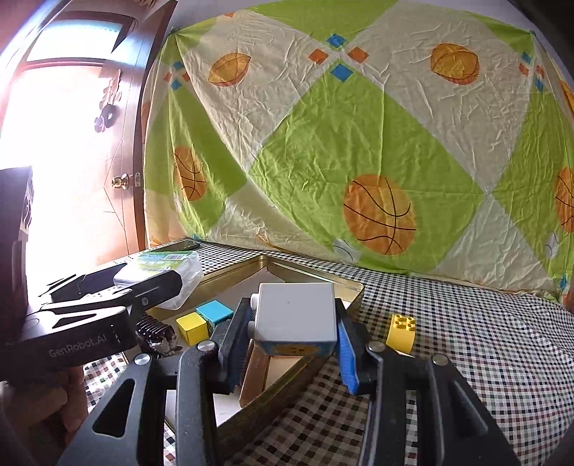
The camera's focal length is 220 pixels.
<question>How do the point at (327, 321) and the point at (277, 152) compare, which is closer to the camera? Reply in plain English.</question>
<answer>The closer one is the point at (327, 321).</answer>
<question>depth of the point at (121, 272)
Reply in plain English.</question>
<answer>It's about 15.8 centimetres away.</answer>
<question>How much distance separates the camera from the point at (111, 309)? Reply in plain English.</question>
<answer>I'd estimate 7.6 centimetres.</answer>
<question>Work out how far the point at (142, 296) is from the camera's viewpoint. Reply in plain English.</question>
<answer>Approximately 10.4 centimetres.</answer>
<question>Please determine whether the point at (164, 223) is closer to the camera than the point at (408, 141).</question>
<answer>no</answer>
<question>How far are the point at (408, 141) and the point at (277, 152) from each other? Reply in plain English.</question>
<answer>It's about 27.7 centimetres.</answer>
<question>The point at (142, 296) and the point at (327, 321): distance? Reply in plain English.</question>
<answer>About 10.2 centimetres.</answer>
